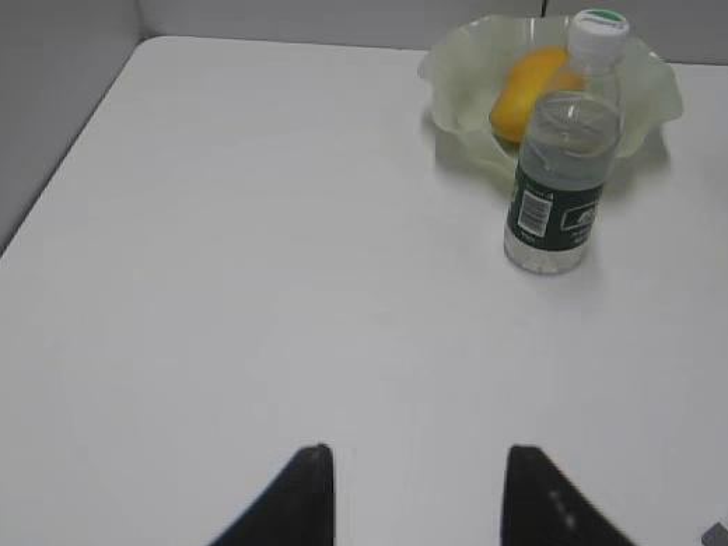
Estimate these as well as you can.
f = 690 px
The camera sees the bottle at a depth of 41 cm.
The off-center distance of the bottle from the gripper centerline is 9 cm to the right.
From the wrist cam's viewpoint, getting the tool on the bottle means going up.
